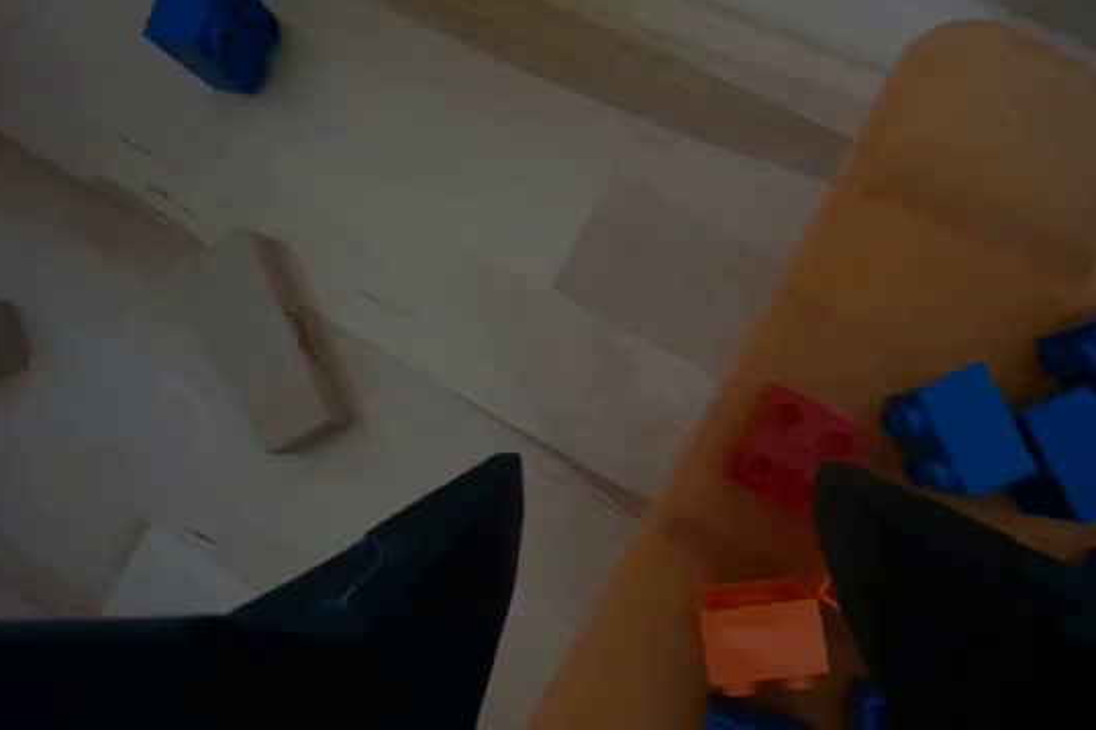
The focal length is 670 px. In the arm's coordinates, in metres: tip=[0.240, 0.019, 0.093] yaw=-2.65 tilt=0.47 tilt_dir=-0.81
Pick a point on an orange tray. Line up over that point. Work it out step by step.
Orange tray: at (1017, 180)
Going straight down, the gripper lands at: (690, 451)
Gap right in the image ≈ 0.102 m
Gap up in the image ≈ 0.085 m
Image right, in the arm's axes = (cos(yaw), sin(yaw)) = (cos(-2.65), sin(-2.65)) = (-0.882, -0.472)
Image up, in the arm's axes = (-sin(yaw), cos(yaw)) = (0.472, -0.882)
Move = gap right * image right + gap up * image up = 0.102 * (-0.882, -0.472) + 0.085 * (0.472, -0.882) = (-0.050, -0.123) m
Goal = tip + move = (0.240, 0.019) + (-0.050, -0.123) = (0.190, -0.104) m
Distance to move = sqrt((-0.050)^2 + (-0.123)^2) = 0.133 m
Lined up before the move (within 0.02 m)? 0.133 >= 0.02, so no
